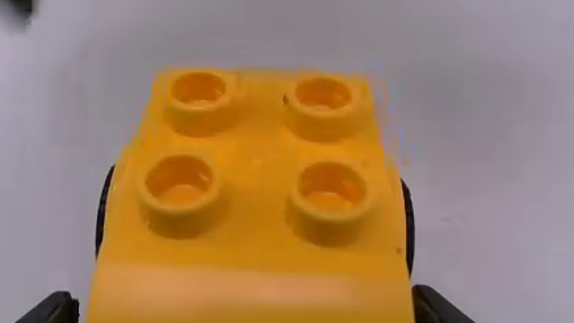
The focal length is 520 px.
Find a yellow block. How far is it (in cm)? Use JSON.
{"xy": [250, 309], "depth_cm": 5.3}
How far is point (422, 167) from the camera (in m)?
0.145
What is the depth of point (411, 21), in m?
0.203
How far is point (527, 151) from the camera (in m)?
0.150
